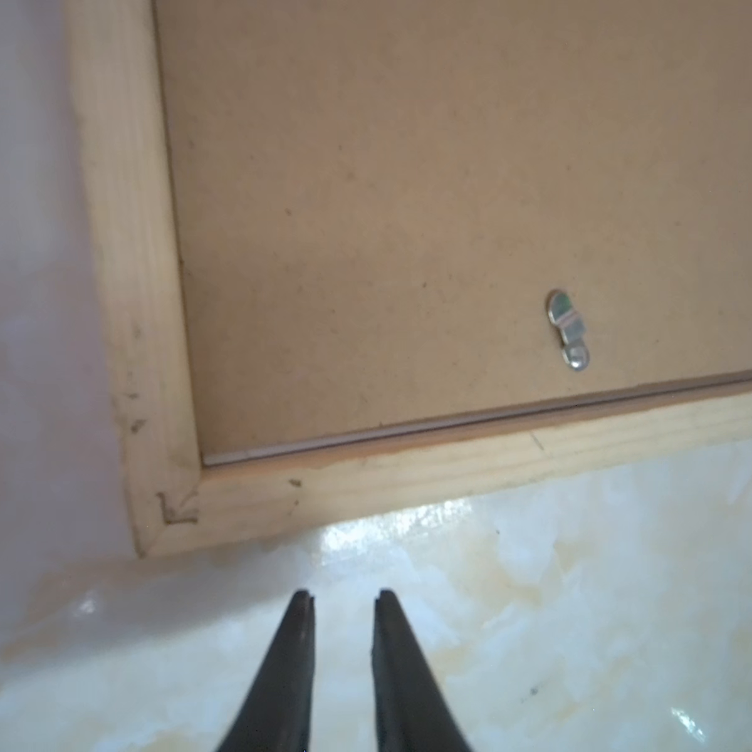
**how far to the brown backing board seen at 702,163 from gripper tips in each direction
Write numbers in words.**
Twelve centimetres right, eight centimetres up, eight centimetres forward

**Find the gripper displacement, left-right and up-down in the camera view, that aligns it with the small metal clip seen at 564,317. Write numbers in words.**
Seven centimetres right, five centimetres up

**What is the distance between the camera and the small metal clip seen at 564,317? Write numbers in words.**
Twelve centimetres

